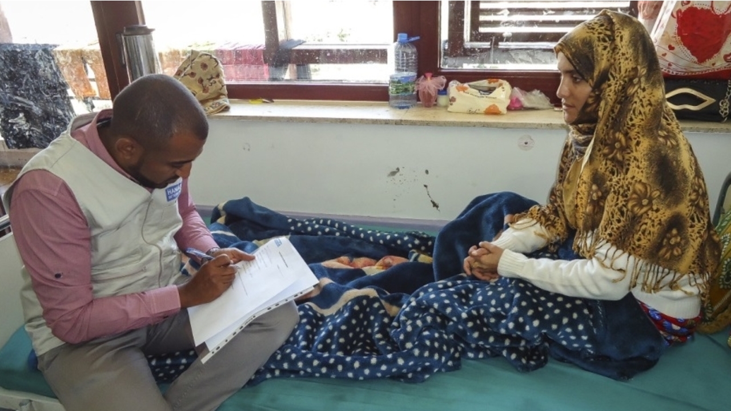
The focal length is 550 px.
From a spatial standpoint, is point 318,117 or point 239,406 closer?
point 239,406

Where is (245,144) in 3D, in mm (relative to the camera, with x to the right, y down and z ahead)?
(-484, -246, 2229)

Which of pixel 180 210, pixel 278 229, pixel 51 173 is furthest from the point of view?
pixel 278 229

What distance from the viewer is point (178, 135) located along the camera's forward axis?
1054 millimetres

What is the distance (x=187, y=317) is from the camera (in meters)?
1.35

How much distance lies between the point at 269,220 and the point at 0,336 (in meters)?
0.83

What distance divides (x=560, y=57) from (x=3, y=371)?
5.10ft

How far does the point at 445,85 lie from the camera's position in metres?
2.13

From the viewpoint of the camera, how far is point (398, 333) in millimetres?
1347

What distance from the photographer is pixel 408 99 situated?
2.13 metres

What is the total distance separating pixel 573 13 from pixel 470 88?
1.45ft

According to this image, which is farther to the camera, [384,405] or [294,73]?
[294,73]

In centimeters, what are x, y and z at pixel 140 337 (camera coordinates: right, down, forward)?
(-52, 31, 128)

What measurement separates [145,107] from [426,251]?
103cm

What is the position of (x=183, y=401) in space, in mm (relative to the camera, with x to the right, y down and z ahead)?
(-399, 429, 1209)

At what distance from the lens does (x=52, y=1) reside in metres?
2.46

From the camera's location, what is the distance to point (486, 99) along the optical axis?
78.7 inches

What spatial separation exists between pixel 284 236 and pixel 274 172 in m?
0.46

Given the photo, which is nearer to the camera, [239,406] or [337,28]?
[239,406]

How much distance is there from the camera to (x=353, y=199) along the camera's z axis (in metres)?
2.24

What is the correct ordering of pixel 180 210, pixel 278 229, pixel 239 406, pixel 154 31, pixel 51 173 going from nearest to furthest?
pixel 51 173, pixel 239 406, pixel 180 210, pixel 278 229, pixel 154 31

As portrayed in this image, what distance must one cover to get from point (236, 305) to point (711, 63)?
5.11 ft

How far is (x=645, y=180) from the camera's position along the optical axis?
3.80ft
